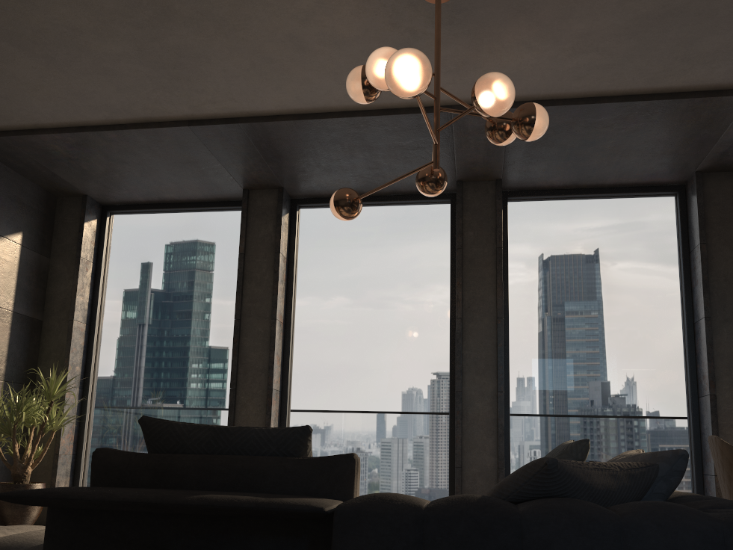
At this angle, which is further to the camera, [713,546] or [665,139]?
[665,139]

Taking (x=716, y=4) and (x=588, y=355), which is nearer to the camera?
(x=716, y=4)

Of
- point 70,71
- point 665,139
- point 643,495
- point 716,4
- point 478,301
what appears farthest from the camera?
point 478,301

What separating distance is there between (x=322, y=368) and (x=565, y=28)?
3.31 meters

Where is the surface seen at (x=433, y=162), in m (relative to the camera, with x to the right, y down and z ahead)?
(0.32, -0.55, 3.29)

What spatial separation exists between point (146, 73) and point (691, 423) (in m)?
4.76

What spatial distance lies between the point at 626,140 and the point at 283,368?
3.32 m

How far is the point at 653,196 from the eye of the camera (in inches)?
225

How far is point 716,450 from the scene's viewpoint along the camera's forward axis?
3.26m

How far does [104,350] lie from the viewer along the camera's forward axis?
20.3 ft

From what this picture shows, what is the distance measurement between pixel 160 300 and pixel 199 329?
496 millimetres

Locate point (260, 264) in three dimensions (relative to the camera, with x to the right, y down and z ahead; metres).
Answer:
(-0.94, -0.09, 5.86)

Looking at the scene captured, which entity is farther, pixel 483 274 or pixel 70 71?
pixel 483 274

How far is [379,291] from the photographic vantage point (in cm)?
589

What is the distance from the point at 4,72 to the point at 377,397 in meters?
3.62

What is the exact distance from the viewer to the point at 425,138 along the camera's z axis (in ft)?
16.5

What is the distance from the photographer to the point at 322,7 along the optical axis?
371cm

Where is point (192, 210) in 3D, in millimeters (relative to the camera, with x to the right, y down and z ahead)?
(-1671, -614, 6409)

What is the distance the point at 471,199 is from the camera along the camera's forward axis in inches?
224

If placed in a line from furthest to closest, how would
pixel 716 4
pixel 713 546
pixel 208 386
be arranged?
pixel 208 386 > pixel 716 4 > pixel 713 546

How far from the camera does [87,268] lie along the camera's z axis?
6.24 metres

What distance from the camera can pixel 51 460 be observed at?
5.69 m

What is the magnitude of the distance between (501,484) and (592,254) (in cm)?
438
